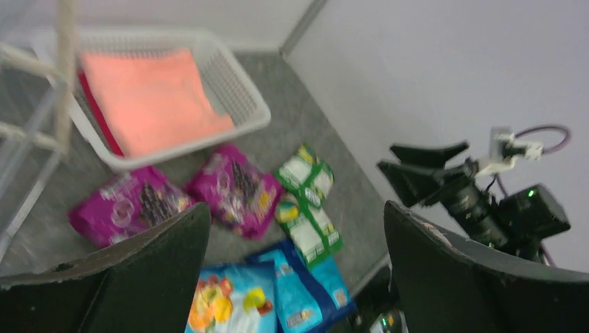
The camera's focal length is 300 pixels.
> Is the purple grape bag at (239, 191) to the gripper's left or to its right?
Left.
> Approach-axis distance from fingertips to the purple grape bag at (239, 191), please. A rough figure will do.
0.24 meters.
